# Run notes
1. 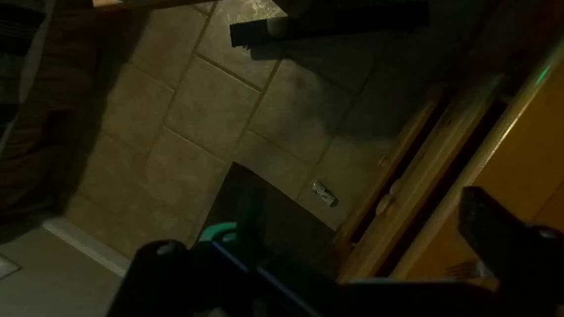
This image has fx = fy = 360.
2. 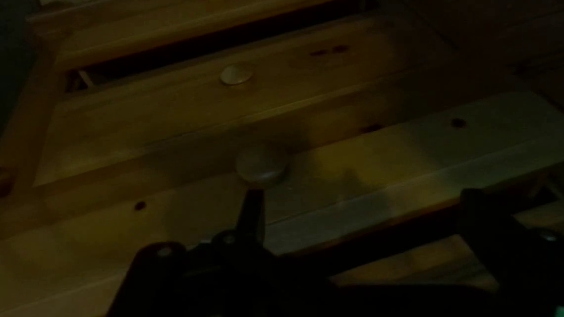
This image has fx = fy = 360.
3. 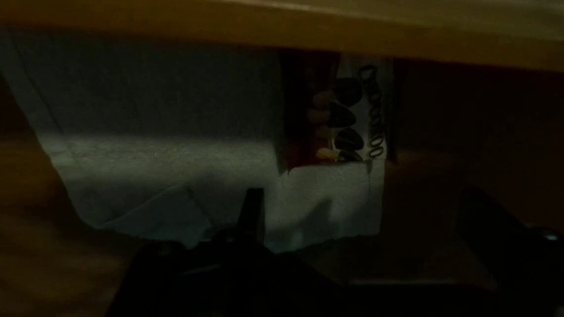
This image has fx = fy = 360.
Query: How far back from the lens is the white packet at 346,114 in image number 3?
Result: 23.0 centimetres
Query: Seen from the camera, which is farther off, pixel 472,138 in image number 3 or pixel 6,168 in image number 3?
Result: pixel 472,138 in image number 3
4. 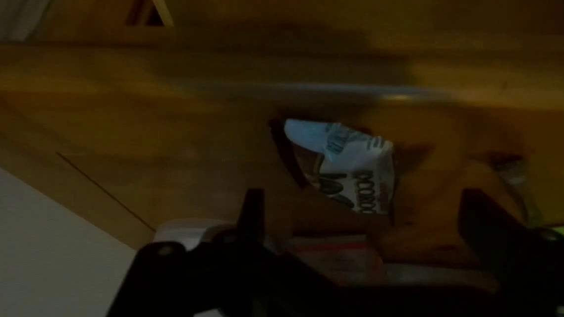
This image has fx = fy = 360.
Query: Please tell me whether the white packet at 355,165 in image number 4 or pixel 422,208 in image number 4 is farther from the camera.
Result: pixel 422,208 in image number 4
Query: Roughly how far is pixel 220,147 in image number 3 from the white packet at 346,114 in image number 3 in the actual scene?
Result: 9.1 centimetres
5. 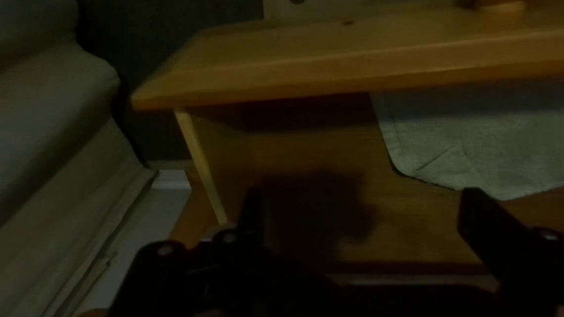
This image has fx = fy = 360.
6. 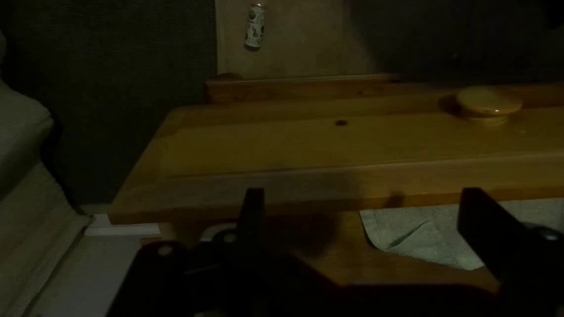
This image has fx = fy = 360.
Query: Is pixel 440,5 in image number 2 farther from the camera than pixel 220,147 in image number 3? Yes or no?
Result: yes
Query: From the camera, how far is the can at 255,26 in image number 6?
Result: 88.3 centimetres
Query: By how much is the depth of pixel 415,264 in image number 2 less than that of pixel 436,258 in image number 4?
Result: 19.7 centimetres
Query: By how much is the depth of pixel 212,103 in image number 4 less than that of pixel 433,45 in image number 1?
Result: 91.5 centimetres
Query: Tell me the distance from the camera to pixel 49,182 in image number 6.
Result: 106.8 centimetres
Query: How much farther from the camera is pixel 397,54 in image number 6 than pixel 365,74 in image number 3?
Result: 69.2 centimetres
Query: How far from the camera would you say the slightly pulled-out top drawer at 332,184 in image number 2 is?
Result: 30.0 centimetres
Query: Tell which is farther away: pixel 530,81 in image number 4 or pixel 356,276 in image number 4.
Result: pixel 356,276 in image number 4
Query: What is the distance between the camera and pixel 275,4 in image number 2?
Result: 58.1 centimetres
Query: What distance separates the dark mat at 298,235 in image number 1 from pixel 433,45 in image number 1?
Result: 82.8 centimetres
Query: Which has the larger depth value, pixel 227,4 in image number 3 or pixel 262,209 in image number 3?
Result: pixel 262,209 in image number 3
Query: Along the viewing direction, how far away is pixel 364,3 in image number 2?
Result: 59.9 centimetres
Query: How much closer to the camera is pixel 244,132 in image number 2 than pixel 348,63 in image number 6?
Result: 52.2 centimetres
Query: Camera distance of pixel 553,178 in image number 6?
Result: 22.1 centimetres
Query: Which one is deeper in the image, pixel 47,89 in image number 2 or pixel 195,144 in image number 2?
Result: pixel 47,89 in image number 2
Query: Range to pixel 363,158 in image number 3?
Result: 24.9 centimetres
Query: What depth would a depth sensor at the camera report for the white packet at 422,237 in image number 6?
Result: 42.0 centimetres
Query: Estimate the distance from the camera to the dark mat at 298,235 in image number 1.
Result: 141.1 centimetres
